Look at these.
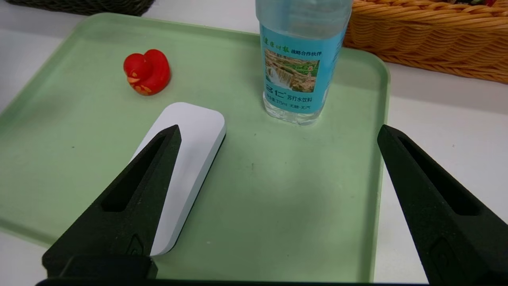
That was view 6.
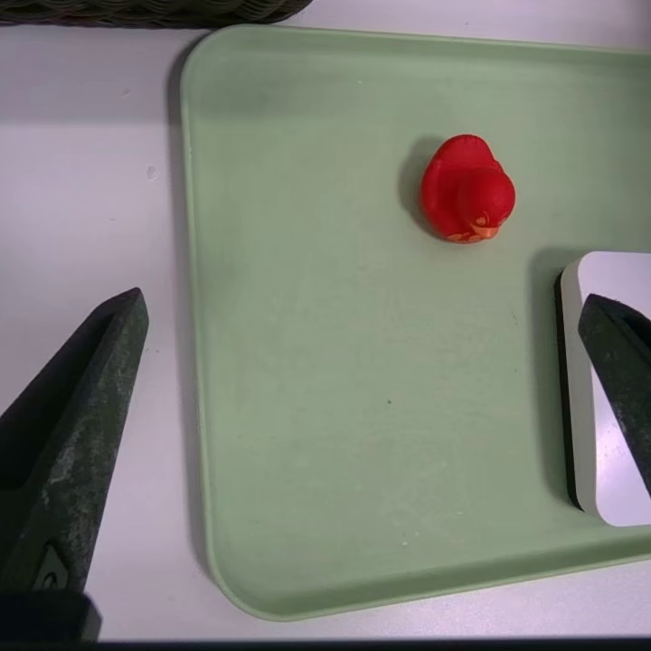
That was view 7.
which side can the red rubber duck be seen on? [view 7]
Right.
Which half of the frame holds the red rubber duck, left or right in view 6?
Left.
